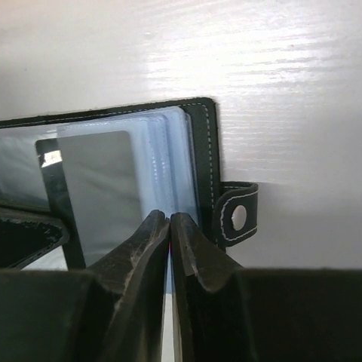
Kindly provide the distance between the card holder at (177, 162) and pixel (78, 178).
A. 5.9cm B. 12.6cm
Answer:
A
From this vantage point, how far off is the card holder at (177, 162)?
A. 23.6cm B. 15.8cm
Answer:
B
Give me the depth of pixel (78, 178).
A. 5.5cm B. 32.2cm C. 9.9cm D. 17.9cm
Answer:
D
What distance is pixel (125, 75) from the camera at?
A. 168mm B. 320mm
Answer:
A
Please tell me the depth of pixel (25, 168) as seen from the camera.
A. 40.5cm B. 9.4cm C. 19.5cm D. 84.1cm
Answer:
C
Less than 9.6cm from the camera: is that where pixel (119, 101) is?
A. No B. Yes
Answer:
A
